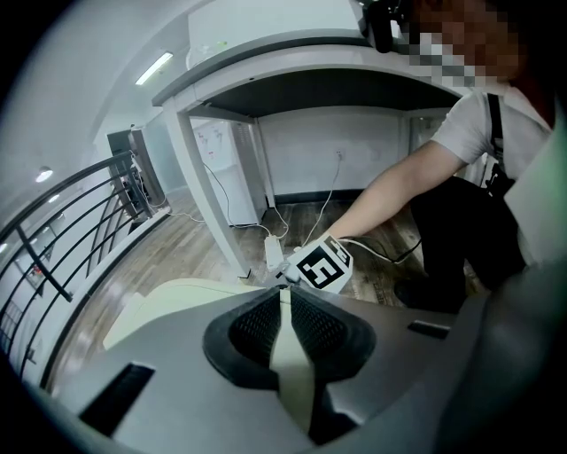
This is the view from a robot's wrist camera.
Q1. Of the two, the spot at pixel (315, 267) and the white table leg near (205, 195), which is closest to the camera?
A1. the spot at pixel (315, 267)

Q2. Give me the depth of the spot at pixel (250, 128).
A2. 818 millimeters

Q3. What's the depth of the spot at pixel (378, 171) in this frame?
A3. 912 millimeters

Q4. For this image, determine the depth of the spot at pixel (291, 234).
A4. 824 millimeters

